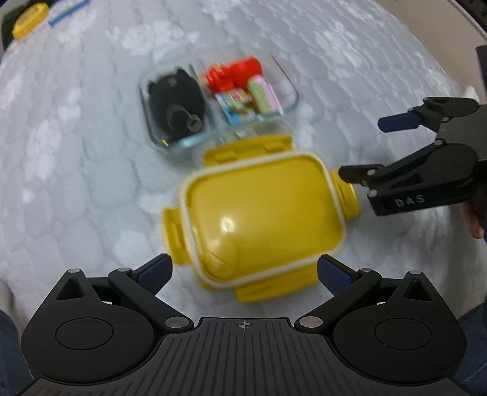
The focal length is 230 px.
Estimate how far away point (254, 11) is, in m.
0.40
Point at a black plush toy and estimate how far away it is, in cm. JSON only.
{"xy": [176, 100], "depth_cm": 24.0}
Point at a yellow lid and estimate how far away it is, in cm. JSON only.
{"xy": [262, 216], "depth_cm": 27.2}
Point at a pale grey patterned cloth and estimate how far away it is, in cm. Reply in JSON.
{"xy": [85, 190], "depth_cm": 26.4}
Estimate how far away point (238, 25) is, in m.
0.37
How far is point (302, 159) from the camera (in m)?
0.30
